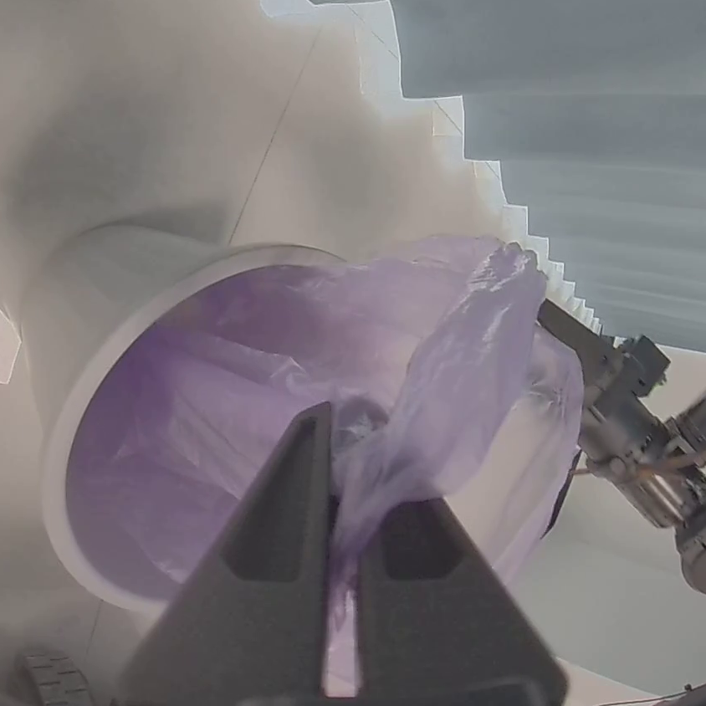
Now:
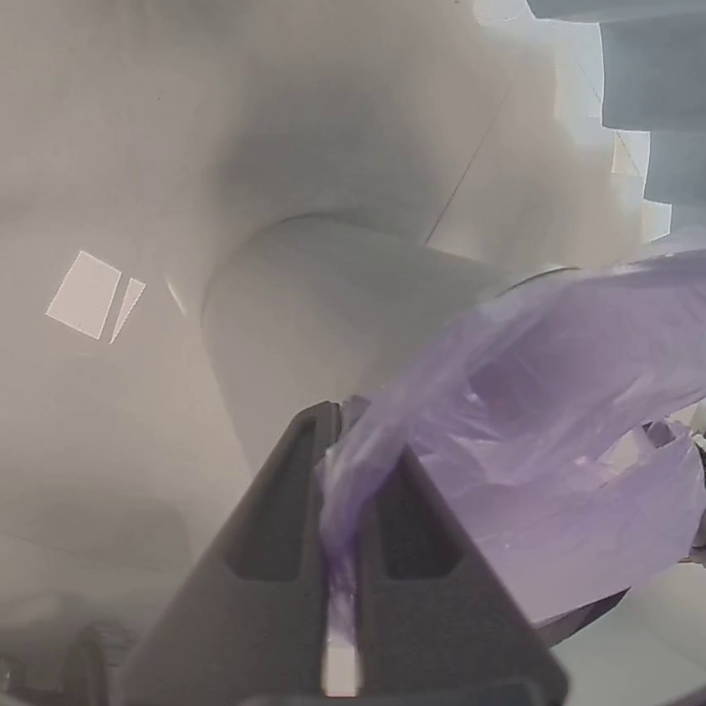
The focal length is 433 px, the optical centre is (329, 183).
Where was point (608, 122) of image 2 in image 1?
[408, 93]
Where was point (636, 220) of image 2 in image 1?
[467, 179]
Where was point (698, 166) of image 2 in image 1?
[508, 120]
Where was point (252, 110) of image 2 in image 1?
[36, 134]
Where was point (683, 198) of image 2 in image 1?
[505, 153]
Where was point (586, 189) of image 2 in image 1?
[407, 156]
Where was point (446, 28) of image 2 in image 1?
[229, 25]
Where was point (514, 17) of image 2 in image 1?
[294, 5]
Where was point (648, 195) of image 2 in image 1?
[470, 154]
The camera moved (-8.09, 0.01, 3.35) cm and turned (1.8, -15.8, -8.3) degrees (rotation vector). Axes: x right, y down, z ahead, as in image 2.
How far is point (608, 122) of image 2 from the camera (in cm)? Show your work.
Match in image 1: (408, 93)
Lens distortion: too large to triangulate
Estimated depth ≈ 50.0 cm
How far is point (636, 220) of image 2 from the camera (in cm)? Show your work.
Match in image 1: (467, 179)
Lens distortion: too large to triangulate
Estimated depth ≈ 73.1 cm
